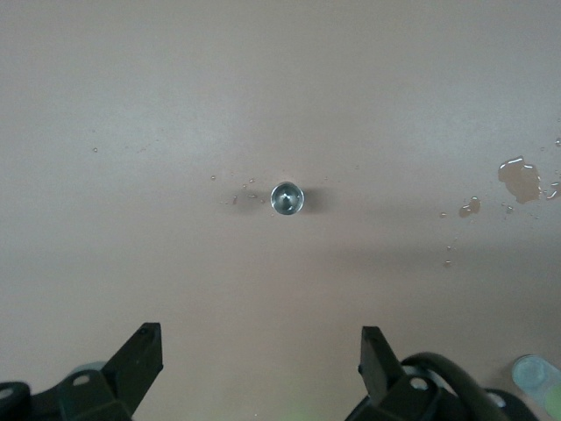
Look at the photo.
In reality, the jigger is five centimetres wide.
